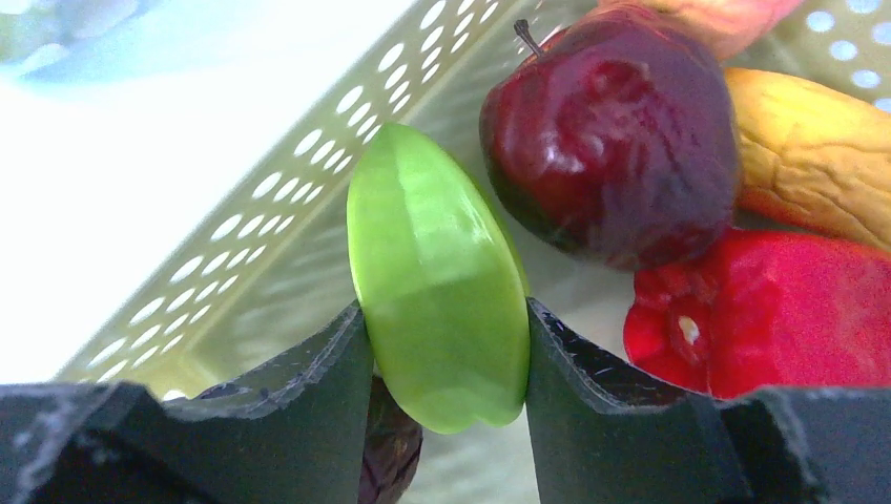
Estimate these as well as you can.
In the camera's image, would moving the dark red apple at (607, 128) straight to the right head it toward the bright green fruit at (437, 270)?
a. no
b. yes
a
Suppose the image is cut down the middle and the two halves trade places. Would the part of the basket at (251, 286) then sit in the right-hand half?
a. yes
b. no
a
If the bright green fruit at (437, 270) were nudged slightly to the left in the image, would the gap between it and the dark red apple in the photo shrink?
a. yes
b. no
b
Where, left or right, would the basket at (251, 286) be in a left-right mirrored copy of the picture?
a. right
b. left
a
